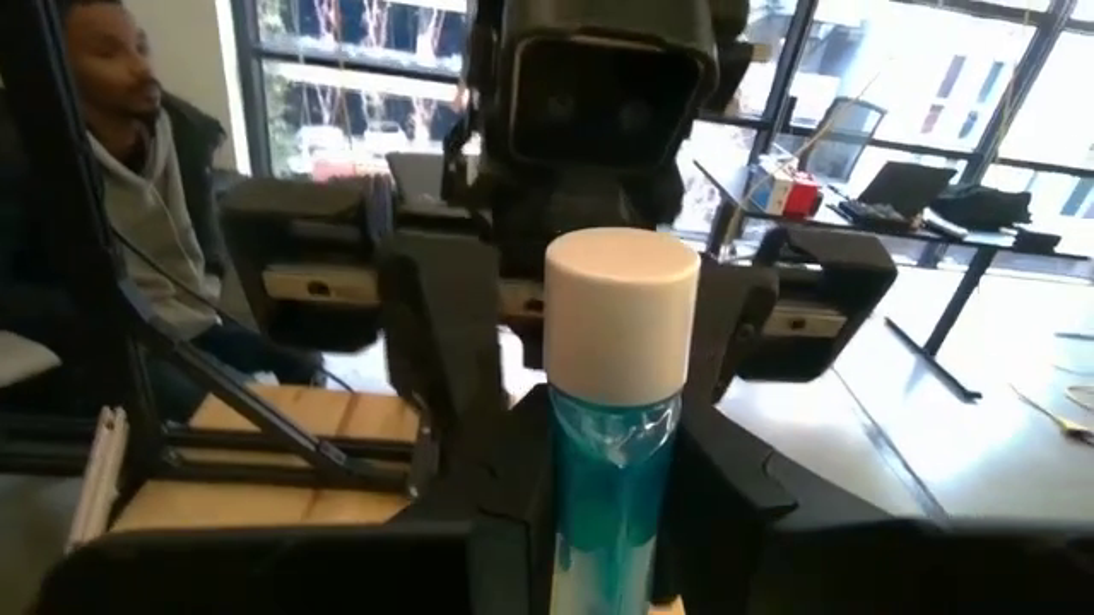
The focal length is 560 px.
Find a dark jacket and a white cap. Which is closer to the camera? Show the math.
Dark jacket: pixel (40, 316), depth ≈ 100.4 cm
White cap: pixel (621, 281), depth ≈ 7.2 cm
Depths: 7.2 < 100.4
Answer: white cap
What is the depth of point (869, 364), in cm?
293.2
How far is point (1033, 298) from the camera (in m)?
4.011
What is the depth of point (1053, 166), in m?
3.773
